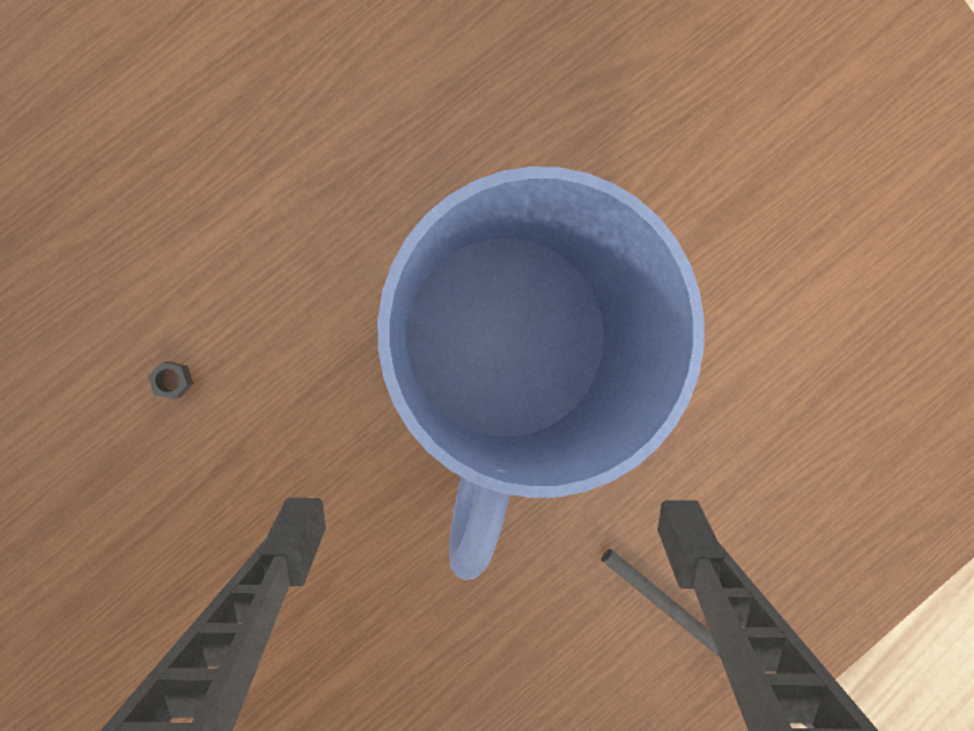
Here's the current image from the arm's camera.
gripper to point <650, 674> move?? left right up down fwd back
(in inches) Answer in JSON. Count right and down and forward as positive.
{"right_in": 2.7, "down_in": 6.0, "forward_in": 3.5}
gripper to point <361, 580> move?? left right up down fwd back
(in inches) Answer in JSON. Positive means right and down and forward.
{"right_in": -2.1, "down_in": 4.2, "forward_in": 3.8}
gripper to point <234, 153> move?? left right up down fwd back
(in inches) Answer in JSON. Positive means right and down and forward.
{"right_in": -4.0, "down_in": -2.0, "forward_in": 6.1}
